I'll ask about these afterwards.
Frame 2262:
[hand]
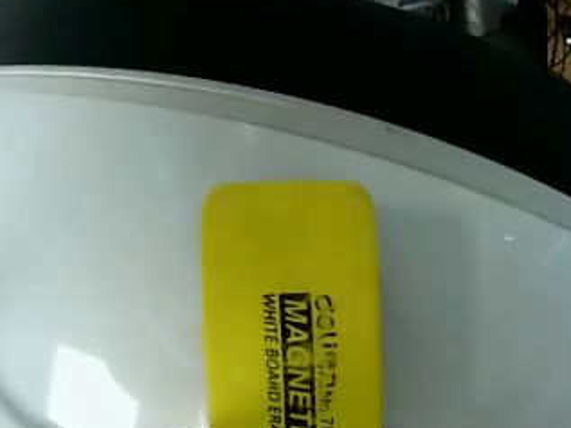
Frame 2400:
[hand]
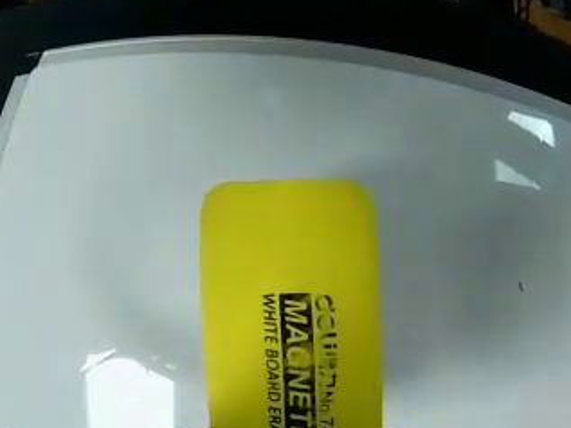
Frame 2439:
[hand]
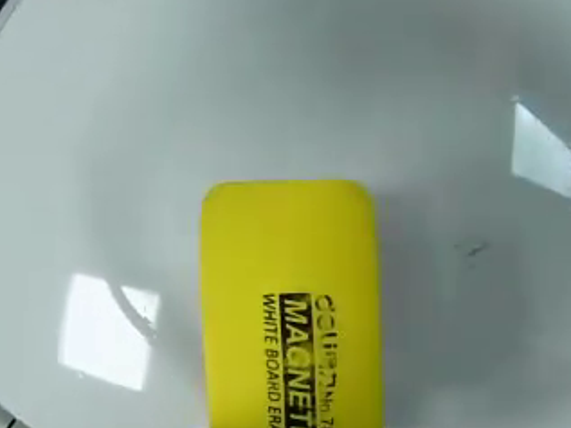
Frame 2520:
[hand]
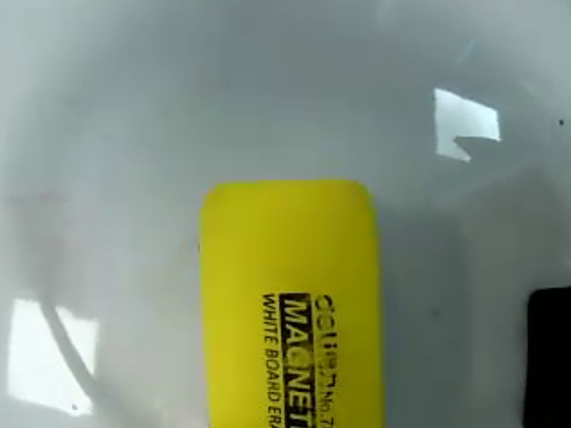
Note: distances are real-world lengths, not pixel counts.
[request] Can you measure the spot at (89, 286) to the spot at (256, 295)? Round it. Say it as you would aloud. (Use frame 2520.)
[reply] seven centimetres
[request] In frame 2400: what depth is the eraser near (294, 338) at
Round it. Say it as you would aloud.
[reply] nine centimetres
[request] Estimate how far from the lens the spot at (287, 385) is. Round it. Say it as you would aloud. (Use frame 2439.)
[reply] eight centimetres
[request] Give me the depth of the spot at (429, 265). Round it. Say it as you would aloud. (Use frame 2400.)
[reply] twenty centimetres
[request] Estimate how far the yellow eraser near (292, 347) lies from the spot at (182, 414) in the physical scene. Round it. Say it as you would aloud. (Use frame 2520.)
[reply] six centimetres
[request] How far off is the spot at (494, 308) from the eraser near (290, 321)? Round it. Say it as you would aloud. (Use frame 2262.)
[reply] nine centimetres
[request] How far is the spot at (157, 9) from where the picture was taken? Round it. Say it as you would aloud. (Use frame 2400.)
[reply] twenty-six centimetres
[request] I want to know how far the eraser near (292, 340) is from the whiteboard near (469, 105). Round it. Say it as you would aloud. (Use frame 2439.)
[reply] seventeen centimetres
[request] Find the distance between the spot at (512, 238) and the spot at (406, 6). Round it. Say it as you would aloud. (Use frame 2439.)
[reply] fifteen centimetres
